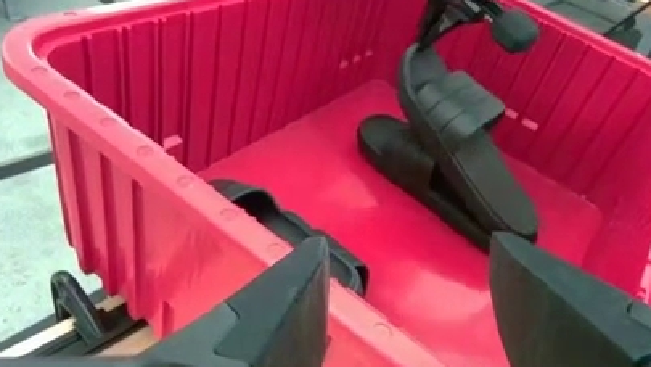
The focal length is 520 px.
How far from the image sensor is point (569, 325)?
0.071m

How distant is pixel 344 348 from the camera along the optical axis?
0.793ft

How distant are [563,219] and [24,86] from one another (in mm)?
599

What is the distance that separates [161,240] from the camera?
35.0 cm

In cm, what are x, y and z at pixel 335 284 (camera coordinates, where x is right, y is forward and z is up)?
(0.5, 25.0, -4.8)

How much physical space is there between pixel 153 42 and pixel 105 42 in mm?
42

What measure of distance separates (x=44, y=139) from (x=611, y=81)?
2006 mm

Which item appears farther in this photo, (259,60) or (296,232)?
(259,60)

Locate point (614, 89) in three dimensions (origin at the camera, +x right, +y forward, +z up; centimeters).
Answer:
(35.7, 61.1, 11.6)

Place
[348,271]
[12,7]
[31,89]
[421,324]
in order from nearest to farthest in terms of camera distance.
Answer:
[31,89] < [348,271] < [421,324] < [12,7]

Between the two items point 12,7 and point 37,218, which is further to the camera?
point 12,7

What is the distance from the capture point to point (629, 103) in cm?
60.6

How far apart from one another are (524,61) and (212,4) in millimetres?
417

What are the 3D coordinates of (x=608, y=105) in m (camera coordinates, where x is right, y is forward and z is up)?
(0.356, 0.623, 0.098)

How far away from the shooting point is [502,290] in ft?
0.316

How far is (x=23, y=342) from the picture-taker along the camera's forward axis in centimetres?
42.6

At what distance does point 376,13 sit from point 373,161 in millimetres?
212

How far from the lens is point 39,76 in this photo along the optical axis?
333 millimetres

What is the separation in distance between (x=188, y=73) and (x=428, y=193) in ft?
0.978

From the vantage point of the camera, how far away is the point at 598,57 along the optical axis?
0.608 meters

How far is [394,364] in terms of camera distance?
8.94 inches

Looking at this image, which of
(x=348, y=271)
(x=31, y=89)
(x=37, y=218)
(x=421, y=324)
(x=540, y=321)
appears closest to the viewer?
(x=540, y=321)

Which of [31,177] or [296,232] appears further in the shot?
[31,177]
